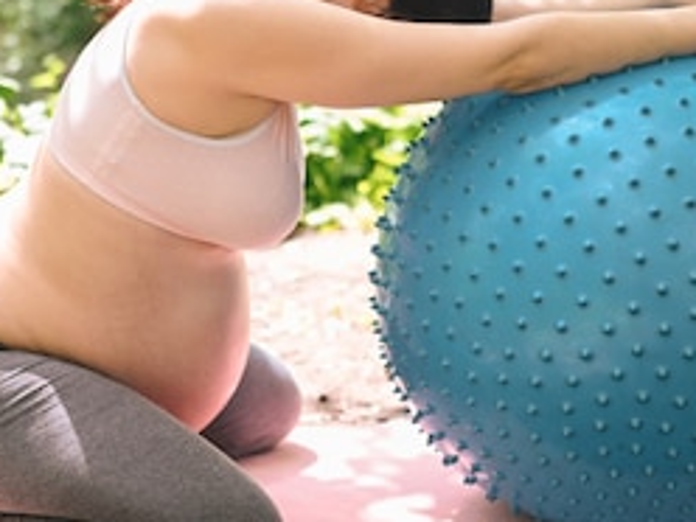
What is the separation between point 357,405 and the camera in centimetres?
477

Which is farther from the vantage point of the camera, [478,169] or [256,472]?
[256,472]

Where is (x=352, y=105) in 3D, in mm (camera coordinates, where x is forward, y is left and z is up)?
(3326, -8, 287)

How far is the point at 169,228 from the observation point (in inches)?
134

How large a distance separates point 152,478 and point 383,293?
1.94 feet

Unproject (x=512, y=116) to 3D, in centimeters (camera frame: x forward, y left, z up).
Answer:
(335, -30, 27)

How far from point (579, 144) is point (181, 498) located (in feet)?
3.17

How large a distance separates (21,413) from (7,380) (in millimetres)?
87

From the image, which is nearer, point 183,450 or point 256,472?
point 183,450

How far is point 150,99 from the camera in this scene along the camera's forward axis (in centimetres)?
332

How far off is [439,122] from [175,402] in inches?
30.8

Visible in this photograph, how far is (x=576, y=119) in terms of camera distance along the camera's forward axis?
3.27 meters

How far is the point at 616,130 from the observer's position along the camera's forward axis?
3231 mm

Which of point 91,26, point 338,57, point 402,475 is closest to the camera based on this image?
point 338,57

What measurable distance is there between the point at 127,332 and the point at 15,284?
0.25 m

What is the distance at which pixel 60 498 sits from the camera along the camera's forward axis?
3.36 meters

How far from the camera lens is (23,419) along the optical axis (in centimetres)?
340

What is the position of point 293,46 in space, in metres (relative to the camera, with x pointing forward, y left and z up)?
(3.22, 0.10, 0.38)

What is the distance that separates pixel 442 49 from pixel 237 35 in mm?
368

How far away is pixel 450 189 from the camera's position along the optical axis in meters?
3.36

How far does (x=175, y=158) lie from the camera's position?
132 inches

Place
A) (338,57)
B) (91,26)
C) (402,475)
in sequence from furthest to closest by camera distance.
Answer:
(91,26) > (402,475) > (338,57)
